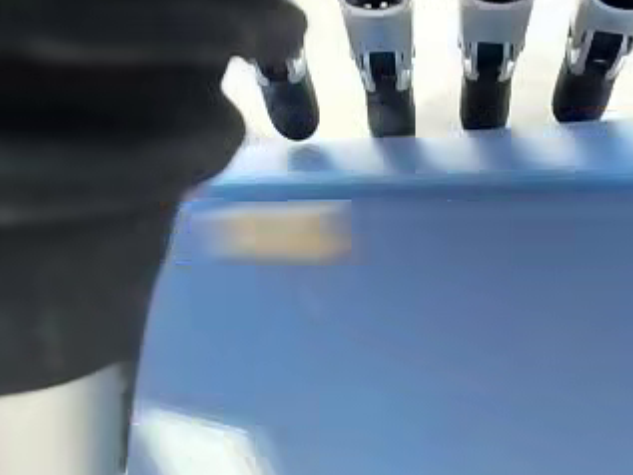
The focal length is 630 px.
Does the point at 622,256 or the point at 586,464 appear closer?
the point at 622,256

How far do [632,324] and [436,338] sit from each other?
1.24 inches

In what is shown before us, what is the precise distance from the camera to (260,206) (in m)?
0.11

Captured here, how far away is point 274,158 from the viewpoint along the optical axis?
0.397ft

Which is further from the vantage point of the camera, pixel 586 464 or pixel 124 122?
pixel 586 464

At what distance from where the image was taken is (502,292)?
0.10 metres

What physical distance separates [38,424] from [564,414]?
83 millimetres

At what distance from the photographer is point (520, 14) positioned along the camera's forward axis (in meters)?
0.12

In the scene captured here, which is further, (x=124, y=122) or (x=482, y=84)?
(x=482, y=84)

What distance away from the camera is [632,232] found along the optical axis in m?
0.09

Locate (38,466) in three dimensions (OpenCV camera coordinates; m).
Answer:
(-0.028, 0.023, 0.065)

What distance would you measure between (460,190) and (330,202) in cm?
2.3

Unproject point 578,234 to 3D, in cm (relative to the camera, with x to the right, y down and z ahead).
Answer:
(3.7, 0.0, 8.9)

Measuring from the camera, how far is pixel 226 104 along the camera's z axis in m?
0.07

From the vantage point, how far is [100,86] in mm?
47

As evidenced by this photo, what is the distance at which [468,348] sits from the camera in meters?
0.11

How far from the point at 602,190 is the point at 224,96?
5.3 centimetres

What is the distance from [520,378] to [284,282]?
0.151ft

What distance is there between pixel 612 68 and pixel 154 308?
0.11 metres

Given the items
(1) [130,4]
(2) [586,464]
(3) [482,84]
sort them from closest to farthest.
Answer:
1. (1) [130,4]
2. (2) [586,464]
3. (3) [482,84]

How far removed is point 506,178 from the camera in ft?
0.30

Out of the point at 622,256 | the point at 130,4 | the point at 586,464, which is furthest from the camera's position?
the point at 586,464

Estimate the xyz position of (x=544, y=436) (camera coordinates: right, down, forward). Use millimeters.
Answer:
(41, 36, 109)
